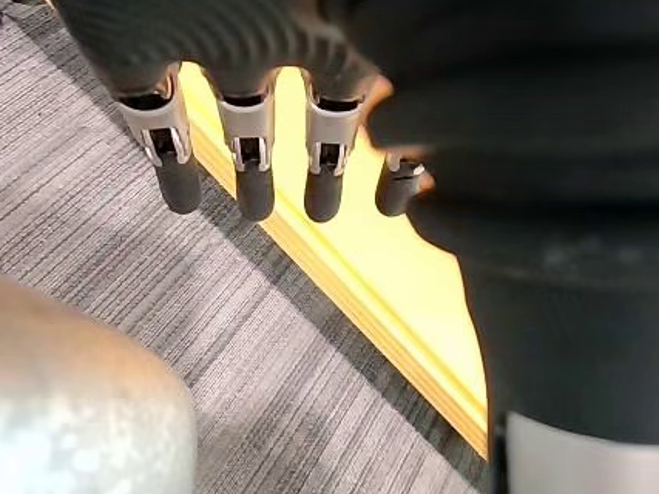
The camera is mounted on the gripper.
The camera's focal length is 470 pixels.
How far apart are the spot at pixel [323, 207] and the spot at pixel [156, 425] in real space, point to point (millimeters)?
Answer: The estimated distance from the spot at pixel [156, 425] to the spot at pixel [323, 207] is 117 mm.
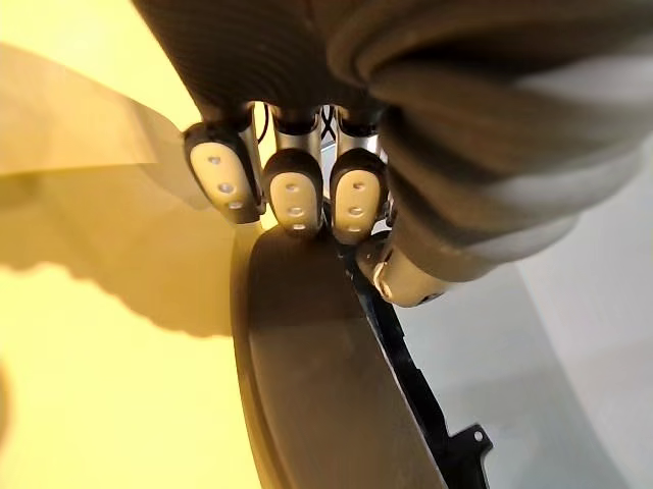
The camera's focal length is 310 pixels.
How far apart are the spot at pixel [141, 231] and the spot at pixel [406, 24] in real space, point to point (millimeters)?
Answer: The estimated distance from the spot at pixel [406, 24] to the spot at pixel [141, 231] is 87 mm.
